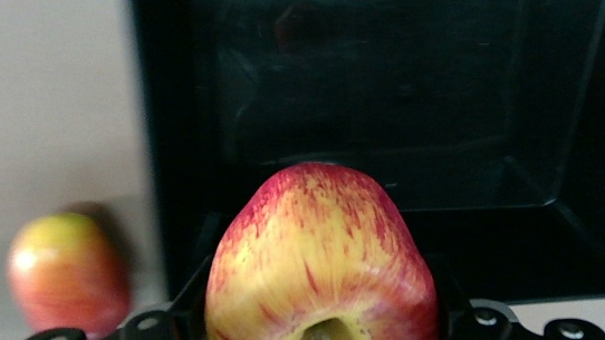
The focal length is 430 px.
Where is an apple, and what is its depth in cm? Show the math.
Position in the image: (319, 254)
Edges: (211, 266), (426, 266)
Apparent span = 426 - 211 = 215 px
Physical span ≈ 6.2 cm
Distance from the camera = focal length × physical span / apparent span = 430 × 6.2 / 215 = 12.4 cm
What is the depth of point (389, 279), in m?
0.12
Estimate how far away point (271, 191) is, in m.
0.14
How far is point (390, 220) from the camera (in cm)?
13.0
